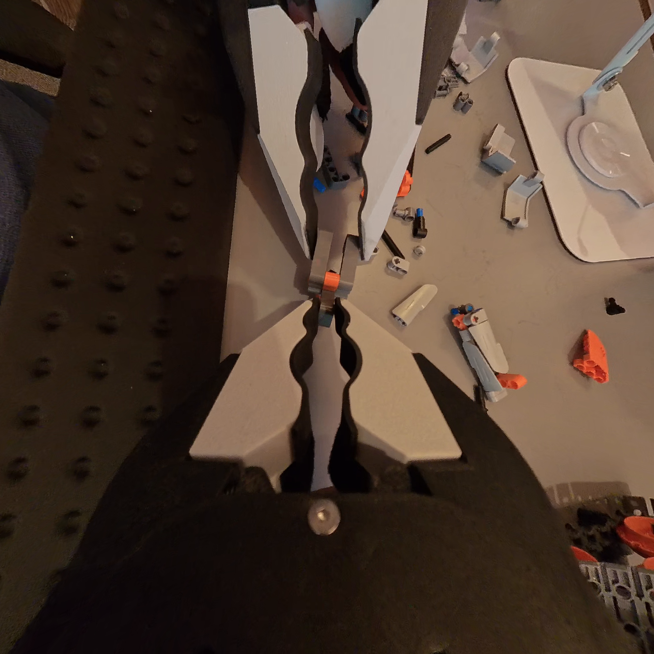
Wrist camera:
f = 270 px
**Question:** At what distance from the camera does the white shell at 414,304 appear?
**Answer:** 19.3 cm

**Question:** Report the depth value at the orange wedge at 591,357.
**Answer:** 21.1 cm

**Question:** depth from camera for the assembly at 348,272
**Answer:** 14.9 cm

